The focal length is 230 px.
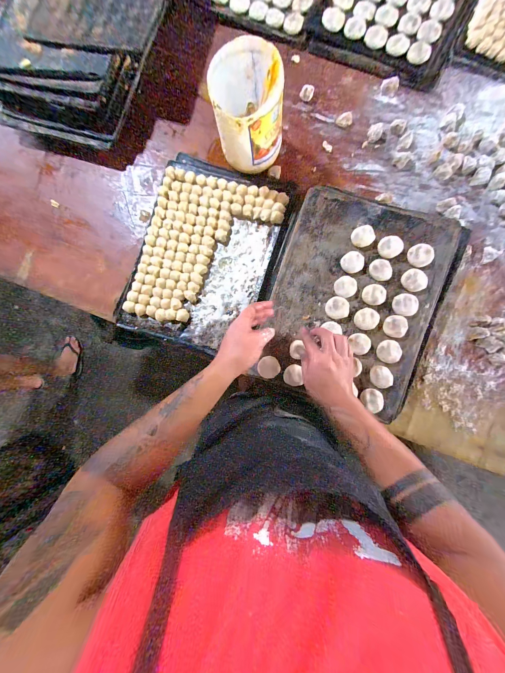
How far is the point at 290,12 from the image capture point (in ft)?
1.859

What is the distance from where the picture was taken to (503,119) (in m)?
0.528

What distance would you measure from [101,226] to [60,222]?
0.108 meters

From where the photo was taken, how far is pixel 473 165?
0.526 meters

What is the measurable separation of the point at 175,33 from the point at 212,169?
0.312 meters

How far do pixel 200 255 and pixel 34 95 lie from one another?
1.730 feet

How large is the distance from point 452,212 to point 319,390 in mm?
507

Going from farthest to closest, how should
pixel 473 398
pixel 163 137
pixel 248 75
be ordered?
1. pixel 163 137
2. pixel 473 398
3. pixel 248 75

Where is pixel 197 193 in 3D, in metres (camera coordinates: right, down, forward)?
(-0.135, -0.352, 0.570)

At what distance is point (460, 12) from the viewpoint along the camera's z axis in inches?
20.75

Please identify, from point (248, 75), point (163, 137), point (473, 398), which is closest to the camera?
point (248, 75)

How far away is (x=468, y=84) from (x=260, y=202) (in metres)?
0.555

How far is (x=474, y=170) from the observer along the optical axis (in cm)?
52.9

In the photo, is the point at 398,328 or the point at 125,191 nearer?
the point at 398,328

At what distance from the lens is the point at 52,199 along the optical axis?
2.047ft

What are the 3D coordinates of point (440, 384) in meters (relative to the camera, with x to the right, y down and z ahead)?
(0.434, 0.110, 0.533)

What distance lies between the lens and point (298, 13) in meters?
0.565

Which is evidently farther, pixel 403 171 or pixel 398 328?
pixel 403 171

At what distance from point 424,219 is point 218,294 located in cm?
48.5

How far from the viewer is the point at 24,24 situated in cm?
53.0

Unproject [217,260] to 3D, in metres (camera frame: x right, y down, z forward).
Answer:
(-0.088, -0.194, 0.590)

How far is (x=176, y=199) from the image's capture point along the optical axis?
574 mm
